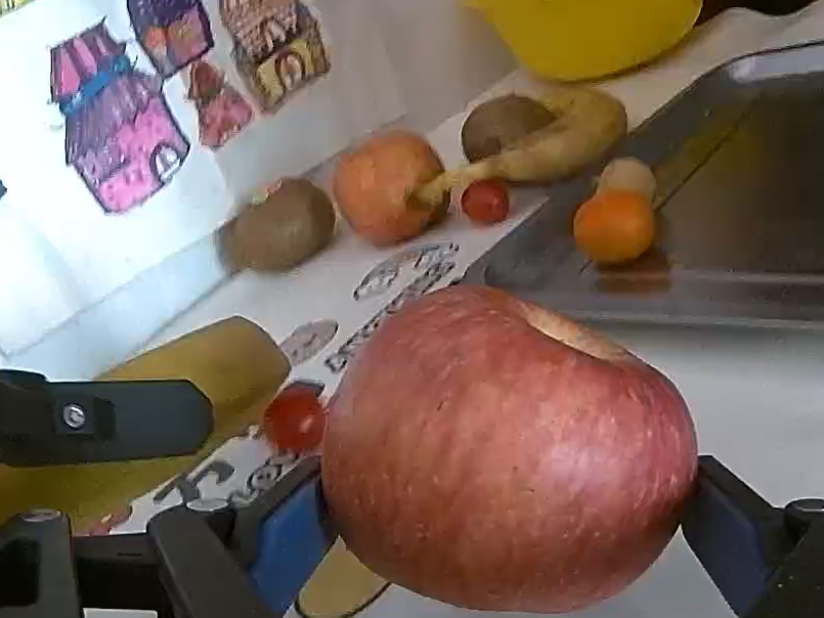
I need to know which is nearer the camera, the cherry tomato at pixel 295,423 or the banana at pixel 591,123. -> The cherry tomato.
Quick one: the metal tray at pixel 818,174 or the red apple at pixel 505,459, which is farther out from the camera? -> Looks like the metal tray.
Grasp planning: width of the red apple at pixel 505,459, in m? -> It measures about 0.057 m.
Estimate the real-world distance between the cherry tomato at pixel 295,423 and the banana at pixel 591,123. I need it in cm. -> Looks like 22.8 cm.
